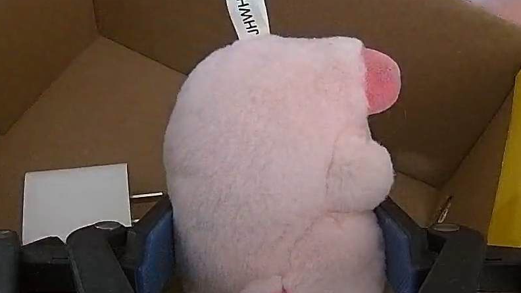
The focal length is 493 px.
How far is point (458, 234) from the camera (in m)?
0.093
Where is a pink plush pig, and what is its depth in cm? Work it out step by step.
Location: (279, 158)
Opposite edges: (167, 184), (391, 191)
Span in pixels = √((391 − 167)² + (191 − 184)²) = 224 px
Real span ≈ 5.8 cm
Depth = focal length × real span ÷ span in pixels = 493 × 5.8 ÷ 224 = 12.8 cm
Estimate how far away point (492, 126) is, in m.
0.201
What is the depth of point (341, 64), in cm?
12.7
